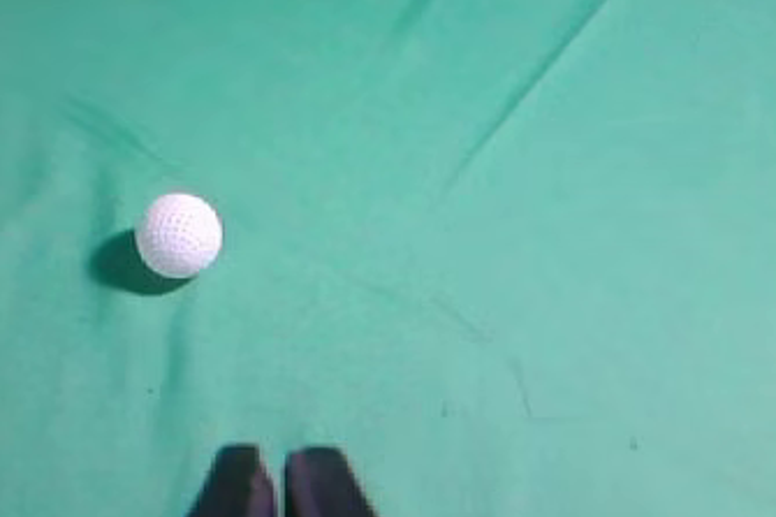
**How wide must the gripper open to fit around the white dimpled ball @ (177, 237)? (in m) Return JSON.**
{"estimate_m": 0.036}

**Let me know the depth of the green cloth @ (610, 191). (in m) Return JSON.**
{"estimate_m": 0.567}

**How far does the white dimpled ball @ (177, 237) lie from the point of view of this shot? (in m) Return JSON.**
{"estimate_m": 0.516}

